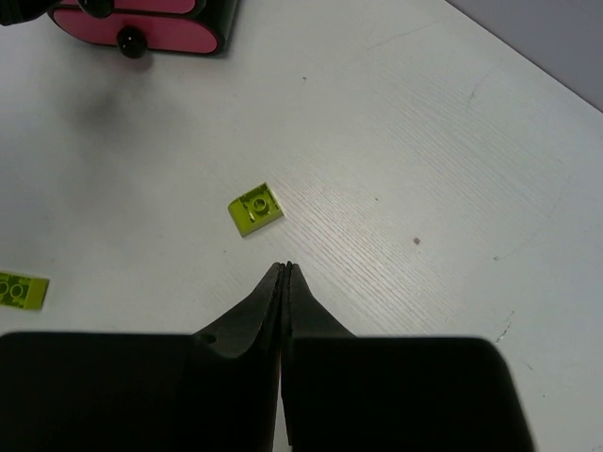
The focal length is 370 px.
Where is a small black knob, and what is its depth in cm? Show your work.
Pixel: (133, 46)
Endpoints: (120, 48), (144, 36)
Span in pixels = √((144 - 120)² + (48 - 36)²) = 27 px
Physical span ≈ 2.8 cm
Depth = focal length · physical span / span in pixels = 370 · 2.8 / 27 = 38.4 cm
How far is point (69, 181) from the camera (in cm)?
40.3
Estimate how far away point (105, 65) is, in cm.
42.5
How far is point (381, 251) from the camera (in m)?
0.354
